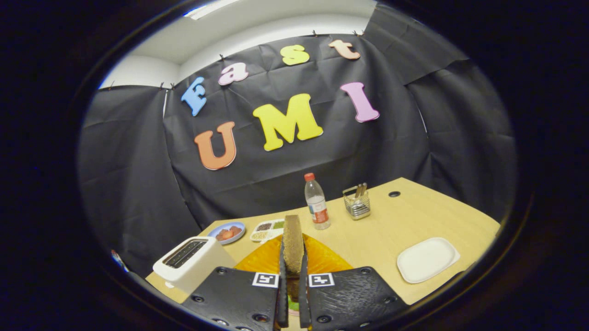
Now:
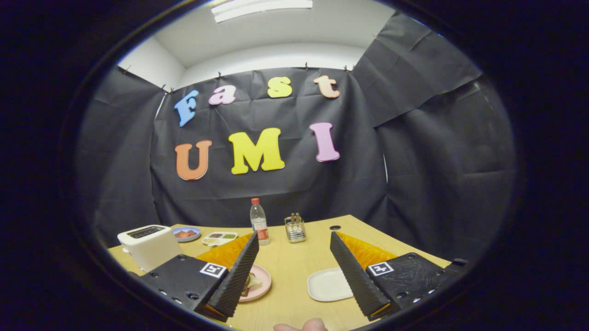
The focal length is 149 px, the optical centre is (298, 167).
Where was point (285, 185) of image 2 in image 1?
[327, 153]
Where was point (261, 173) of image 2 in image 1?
[298, 144]
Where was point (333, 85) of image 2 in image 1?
[350, 48]
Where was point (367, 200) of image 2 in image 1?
[413, 160]
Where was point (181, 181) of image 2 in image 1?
[210, 173]
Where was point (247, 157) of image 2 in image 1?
[279, 129]
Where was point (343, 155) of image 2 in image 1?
[382, 113]
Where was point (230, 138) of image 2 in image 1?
[254, 113]
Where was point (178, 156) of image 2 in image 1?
[200, 147]
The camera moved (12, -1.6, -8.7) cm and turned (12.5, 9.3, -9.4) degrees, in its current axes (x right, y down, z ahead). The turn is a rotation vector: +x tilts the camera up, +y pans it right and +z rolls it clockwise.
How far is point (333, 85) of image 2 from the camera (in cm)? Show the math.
Same point in image 1: (350, 48)
Lens distortion: too large to triangulate
Estimated depth ≈ 104.8 cm
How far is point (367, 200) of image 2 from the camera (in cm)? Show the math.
Same point in image 1: (413, 160)
Lens distortion: too large to triangulate
Estimated depth ≈ 95.1 cm
